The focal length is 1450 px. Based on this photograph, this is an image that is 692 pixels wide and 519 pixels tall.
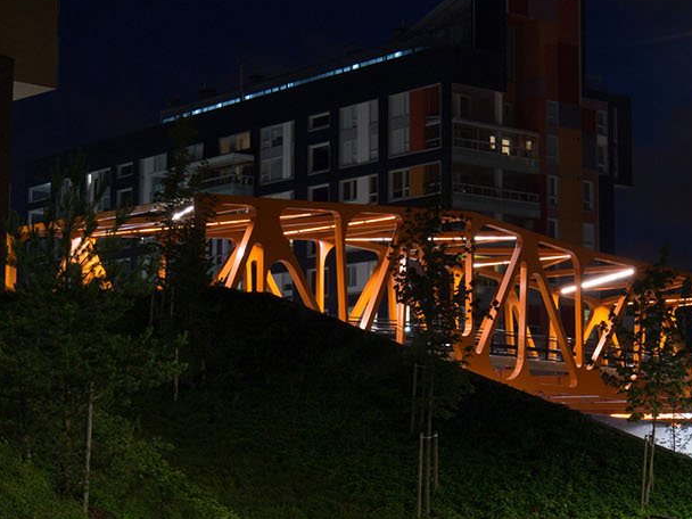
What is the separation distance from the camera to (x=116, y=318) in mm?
23057

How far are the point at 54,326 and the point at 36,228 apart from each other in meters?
1.82

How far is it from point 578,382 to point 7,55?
29400 millimetres

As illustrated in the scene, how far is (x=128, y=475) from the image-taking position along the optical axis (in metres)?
28.4

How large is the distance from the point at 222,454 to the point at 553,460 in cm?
1271

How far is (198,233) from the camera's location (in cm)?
6026

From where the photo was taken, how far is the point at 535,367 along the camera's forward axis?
2659 inches

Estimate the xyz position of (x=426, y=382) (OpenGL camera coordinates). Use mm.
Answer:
(2779, -4316, -50862)

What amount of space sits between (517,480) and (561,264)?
2700 cm

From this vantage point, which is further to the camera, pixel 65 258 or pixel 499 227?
pixel 499 227

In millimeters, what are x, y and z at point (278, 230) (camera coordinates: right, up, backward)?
(-3006, 1279, -63576)

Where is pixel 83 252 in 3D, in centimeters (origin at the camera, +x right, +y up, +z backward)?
(-425, 12, -2329)

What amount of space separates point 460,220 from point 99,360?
38.3 metres

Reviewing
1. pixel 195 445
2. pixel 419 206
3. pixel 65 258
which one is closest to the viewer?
pixel 65 258

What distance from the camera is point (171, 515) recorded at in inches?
1199

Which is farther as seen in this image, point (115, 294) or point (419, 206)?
point (419, 206)

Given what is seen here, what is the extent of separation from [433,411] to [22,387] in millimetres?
26853

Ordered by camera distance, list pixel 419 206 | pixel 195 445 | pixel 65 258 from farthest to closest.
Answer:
pixel 419 206 > pixel 195 445 > pixel 65 258

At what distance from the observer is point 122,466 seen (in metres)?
24.3

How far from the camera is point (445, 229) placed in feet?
187

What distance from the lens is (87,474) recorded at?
72.3ft

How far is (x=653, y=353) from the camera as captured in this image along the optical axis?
55080 millimetres
